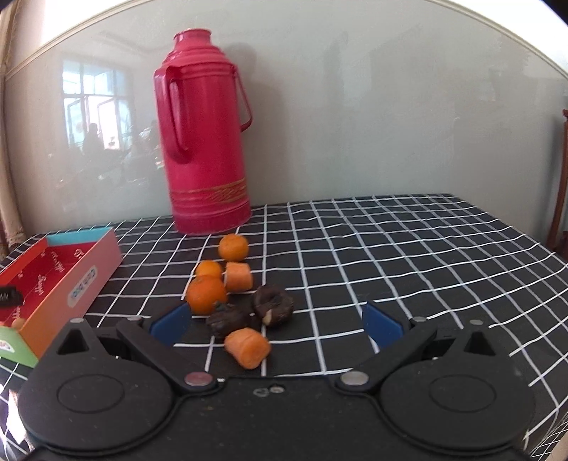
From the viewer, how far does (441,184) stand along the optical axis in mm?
568

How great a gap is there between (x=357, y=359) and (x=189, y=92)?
0.40 metres

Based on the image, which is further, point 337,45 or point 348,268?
point 337,45

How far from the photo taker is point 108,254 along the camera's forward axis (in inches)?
12.67

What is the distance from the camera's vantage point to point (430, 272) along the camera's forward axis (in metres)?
0.28

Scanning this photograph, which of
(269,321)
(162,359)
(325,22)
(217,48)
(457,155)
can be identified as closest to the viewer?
(162,359)

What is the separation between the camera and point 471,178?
22.14 inches

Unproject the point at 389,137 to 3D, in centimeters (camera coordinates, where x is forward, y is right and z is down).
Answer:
(52.2, 25.1, -23.0)

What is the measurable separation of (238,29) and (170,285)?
506 mm

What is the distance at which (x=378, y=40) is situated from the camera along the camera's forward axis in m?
0.43

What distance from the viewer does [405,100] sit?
1.594 ft

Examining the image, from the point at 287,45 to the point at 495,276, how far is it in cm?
54.9

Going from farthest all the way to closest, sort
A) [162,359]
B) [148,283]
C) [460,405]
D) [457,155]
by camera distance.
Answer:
1. [457,155]
2. [148,283]
3. [162,359]
4. [460,405]

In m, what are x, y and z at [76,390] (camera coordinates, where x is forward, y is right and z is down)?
(0.040, -0.047, 0.035)

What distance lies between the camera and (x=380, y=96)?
0.48 meters

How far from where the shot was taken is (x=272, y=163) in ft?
1.76

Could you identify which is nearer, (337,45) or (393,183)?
(337,45)

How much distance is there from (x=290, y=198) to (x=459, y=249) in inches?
14.16

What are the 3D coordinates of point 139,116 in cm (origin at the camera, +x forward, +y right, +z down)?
(47.5, -30.2, -27.1)

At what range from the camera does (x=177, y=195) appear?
42.2cm

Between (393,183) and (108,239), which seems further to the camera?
(393,183)

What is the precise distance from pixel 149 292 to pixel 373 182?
500 mm

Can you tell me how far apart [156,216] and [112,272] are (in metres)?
0.24
